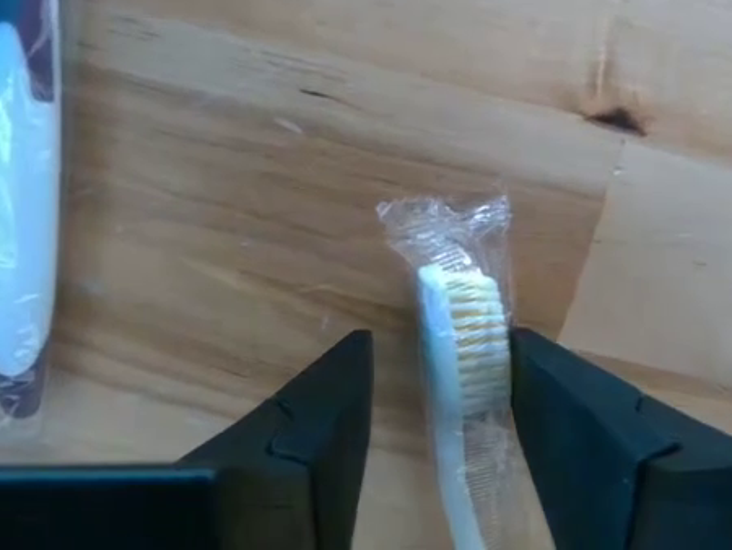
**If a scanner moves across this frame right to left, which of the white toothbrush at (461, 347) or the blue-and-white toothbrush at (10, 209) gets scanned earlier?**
the white toothbrush

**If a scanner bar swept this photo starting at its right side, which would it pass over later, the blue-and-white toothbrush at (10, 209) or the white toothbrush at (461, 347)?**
the blue-and-white toothbrush

